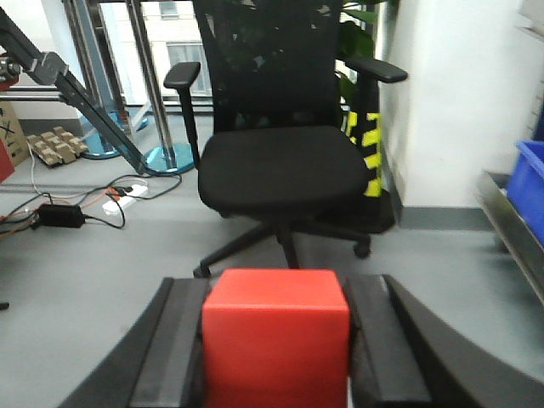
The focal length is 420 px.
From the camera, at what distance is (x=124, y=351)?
81 mm

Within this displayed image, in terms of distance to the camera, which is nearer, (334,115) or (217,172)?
(217,172)

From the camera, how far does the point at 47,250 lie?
1.671 m

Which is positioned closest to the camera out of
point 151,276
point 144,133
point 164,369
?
point 164,369

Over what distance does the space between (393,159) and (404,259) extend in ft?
1.572

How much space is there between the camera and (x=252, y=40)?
4.763ft

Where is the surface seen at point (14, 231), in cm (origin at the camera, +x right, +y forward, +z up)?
(-107.5, 177.5, -18.1)

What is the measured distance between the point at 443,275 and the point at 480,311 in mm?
167

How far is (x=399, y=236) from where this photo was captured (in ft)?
5.343

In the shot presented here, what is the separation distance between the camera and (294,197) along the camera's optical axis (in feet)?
3.621

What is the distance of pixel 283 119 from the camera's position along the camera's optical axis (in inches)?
63.87

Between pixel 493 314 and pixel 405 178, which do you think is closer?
pixel 493 314

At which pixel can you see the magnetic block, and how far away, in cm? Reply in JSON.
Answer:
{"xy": [277, 348], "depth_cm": 9.0}

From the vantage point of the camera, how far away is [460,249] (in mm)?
1557

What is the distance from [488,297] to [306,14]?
3.606 ft

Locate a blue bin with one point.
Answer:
[532,186]

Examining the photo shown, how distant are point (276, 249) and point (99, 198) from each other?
36.52 inches

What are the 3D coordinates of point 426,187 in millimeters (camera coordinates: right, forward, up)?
(587, 1613, 4)

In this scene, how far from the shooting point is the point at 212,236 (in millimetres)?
1687
